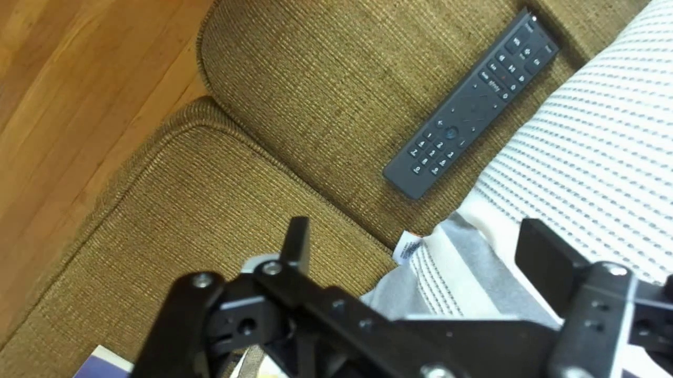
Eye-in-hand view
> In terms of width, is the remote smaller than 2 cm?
No
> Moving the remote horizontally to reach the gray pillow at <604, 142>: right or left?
Right
